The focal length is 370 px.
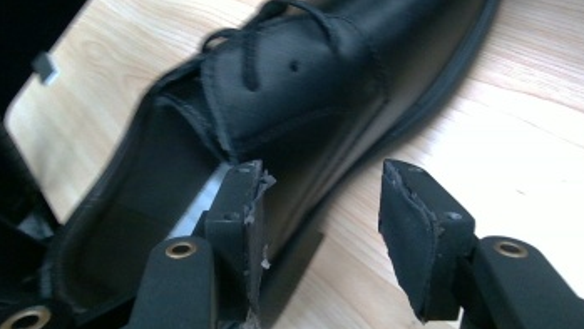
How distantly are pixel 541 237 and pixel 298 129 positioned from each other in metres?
0.117

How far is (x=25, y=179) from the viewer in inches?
13.59

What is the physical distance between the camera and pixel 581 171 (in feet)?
0.514

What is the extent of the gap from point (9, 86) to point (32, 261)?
20.6 centimetres

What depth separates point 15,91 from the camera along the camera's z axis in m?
0.422

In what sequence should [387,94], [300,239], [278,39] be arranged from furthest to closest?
[300,239] > [387,94] > [278,39]

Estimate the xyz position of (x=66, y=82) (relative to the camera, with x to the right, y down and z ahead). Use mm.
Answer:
(-231, -84, 372)

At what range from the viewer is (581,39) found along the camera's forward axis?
0.572 feet

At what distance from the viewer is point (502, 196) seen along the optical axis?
0.546 ft

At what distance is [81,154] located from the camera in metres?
0.320

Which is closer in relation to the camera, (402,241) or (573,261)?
(402,241)

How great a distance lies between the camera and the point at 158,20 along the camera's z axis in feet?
1.100

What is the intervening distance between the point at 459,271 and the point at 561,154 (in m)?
0.129

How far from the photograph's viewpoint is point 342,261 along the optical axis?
0.620 ft

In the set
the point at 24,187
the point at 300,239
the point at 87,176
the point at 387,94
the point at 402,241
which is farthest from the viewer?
the point at 24,187

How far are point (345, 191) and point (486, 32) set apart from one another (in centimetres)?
11.2

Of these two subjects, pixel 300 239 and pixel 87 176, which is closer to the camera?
pixel 300 239

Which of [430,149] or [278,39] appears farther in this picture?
[430,149]

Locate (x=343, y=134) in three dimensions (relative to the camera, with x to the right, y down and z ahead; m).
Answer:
(0.021, -0.012, 0.147)

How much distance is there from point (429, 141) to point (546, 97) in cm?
5.6

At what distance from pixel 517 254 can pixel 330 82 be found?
0.088 m

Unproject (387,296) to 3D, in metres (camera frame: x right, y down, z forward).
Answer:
(0.046, 0.064, 0.174)

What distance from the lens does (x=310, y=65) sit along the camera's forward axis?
0.433 feet
